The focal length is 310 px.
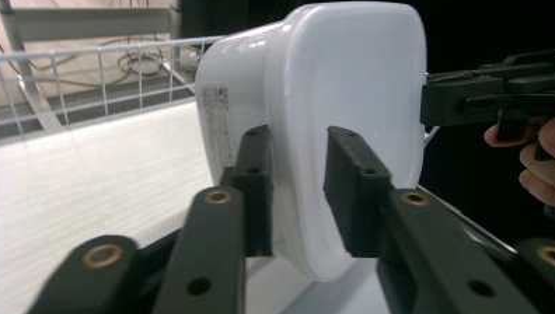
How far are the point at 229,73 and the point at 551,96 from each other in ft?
0.542

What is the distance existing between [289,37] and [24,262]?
1.201 ft

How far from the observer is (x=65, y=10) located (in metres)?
1.396

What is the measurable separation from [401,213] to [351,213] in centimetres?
1.8

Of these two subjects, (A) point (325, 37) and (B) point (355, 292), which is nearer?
(A) point (325, 37)

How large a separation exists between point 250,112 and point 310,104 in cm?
3.3

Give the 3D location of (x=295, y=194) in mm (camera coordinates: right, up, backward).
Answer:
(8, -16, -133)

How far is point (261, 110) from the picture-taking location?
0.482ft

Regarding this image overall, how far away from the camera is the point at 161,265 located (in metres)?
0.072

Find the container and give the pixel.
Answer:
(345, 82)

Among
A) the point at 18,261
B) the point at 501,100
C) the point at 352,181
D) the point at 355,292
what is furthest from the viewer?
the point at 355,292

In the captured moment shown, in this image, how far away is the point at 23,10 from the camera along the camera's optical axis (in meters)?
1.301

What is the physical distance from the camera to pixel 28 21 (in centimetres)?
132.9

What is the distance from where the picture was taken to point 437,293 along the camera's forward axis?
0.052 m

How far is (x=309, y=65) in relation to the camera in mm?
136

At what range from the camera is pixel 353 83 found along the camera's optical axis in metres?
0.164

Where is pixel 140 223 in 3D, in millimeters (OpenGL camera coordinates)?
(-172, -84, -382)

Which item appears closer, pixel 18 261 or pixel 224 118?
pixel 224 118
